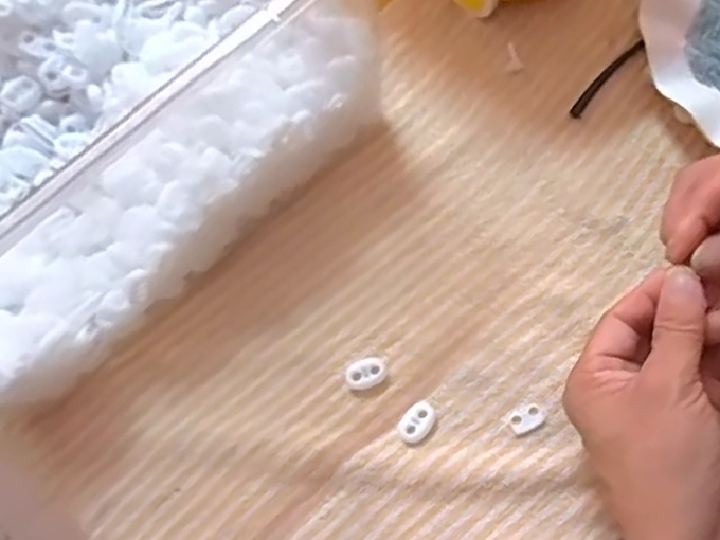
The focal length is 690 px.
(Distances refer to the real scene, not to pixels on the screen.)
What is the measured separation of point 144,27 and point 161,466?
0.239m

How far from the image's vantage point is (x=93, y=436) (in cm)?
39.5

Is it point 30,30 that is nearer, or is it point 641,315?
point 641,315

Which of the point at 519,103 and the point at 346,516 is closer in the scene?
the point at 346,516

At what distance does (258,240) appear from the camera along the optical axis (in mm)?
425

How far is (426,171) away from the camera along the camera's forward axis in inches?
16.38

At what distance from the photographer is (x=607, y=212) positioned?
387mm

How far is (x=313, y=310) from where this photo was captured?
40.5 centimetres

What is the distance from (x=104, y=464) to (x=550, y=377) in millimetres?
238

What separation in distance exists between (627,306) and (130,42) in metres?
0.306

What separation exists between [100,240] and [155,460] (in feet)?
0.411

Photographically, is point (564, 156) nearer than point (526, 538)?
No

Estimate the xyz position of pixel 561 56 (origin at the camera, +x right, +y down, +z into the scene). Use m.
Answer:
(0.126, -0.130, 0.431)

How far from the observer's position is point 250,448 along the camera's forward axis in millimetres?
378

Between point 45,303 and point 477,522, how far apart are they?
0.802 feet

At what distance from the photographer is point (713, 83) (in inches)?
15.29

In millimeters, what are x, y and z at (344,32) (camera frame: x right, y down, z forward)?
(-3, -118, 383)

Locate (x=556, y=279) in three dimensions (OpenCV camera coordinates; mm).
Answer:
(110, 4, 378)

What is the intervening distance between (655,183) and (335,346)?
0.677 feet

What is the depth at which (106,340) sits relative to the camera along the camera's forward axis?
1.275 ft

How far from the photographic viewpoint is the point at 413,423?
0.361 meters

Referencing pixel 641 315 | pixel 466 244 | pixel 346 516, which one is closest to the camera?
pixel 641 315

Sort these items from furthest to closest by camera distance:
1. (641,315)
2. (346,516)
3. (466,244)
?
1. (466,244)
2. (346,516)
3. (641,315)
